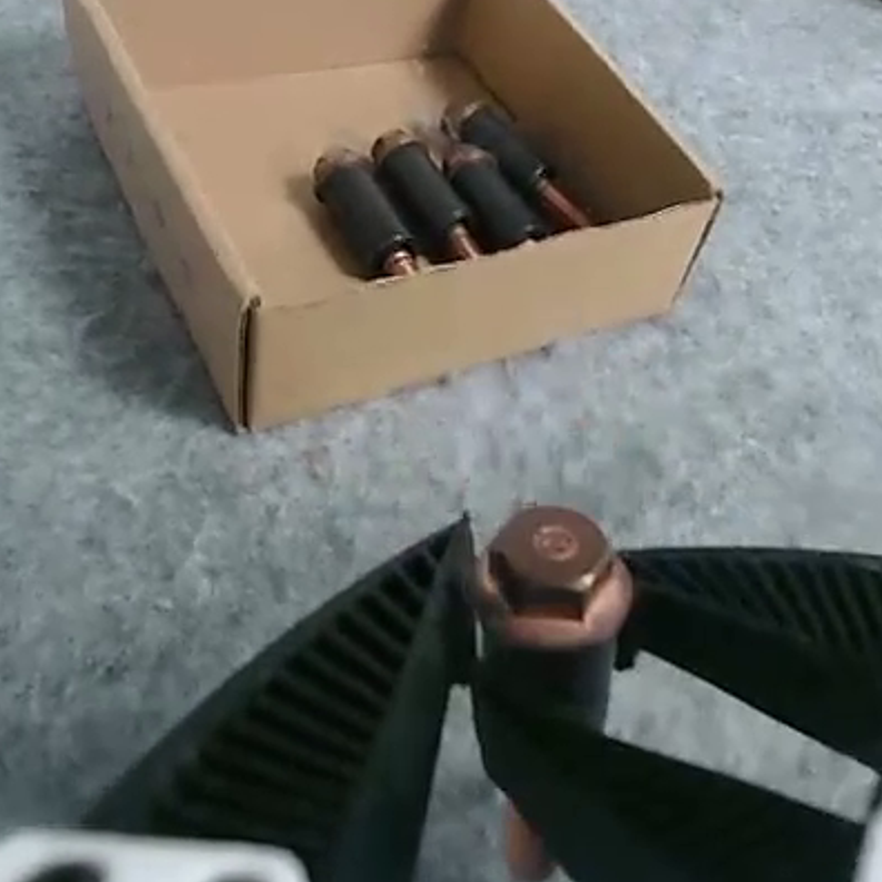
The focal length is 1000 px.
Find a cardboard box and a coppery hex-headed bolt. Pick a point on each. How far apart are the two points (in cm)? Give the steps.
Cardboard box: pixel (232, 63), depth ≈ 35.6 cm
Coppery hex-headed bolt: pixel (549, 560), depth ≈ 12.0 cm
Difference in the image plane ≈ 17.5 cm
Depth difference = 35.6 − 12.0 = 23.6 cm
Distance = √(difference in the image plane² + depth difference²) = √(17.5² + 23.6²) = 29.4 cm
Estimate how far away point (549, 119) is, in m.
0.361
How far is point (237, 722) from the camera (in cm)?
9.2
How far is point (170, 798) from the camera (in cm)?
8.0
